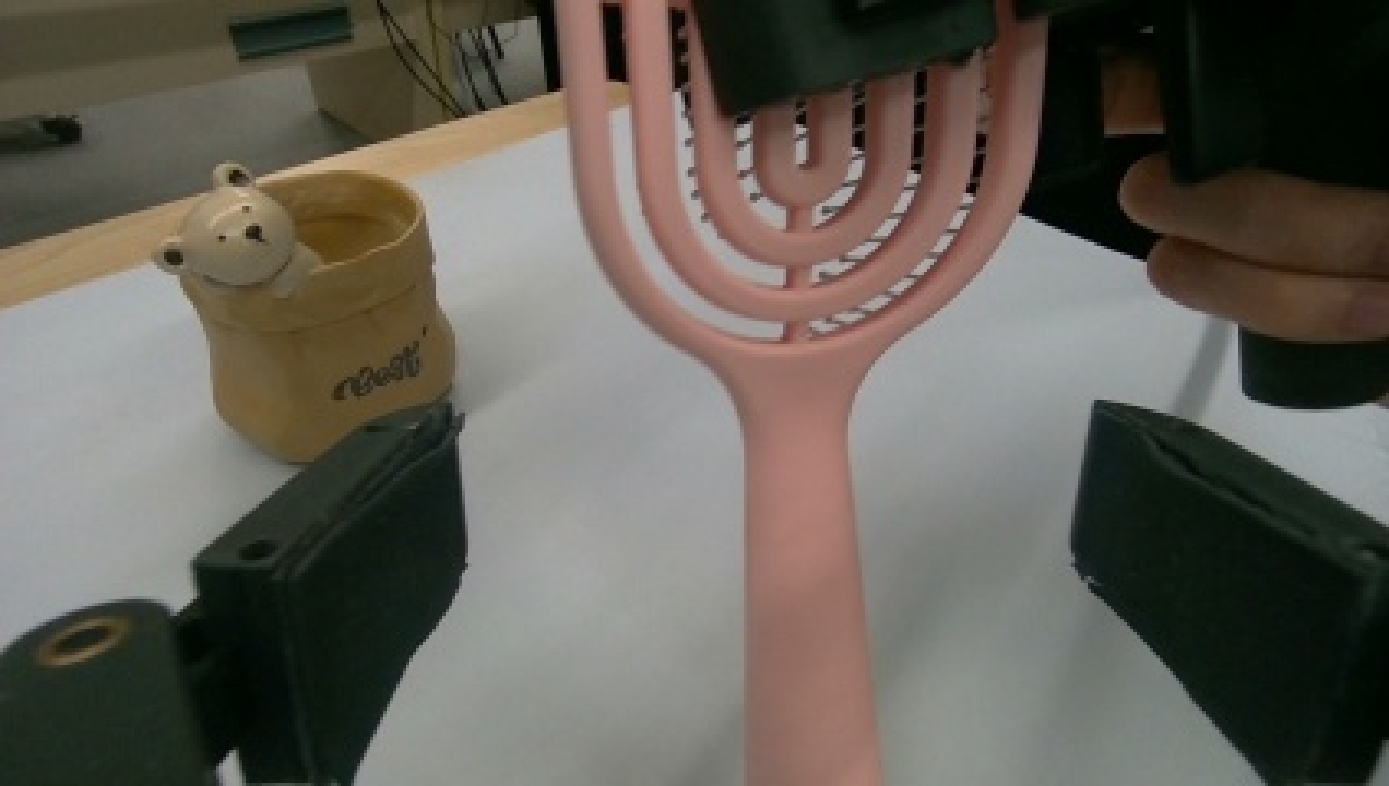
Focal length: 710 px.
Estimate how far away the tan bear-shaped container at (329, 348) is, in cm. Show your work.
True size ≈ 7.6 cm
Edges: (209, 351), (430, 268)
Size in pixels = √((430 - 209)² + (351 - 268)²) = 236 px
Distance = focal length · true size / size in pixels = 710 · 7.6 / 236 = 22.9 cm
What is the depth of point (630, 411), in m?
0.295
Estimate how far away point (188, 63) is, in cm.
121.0
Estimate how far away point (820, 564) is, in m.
0.120
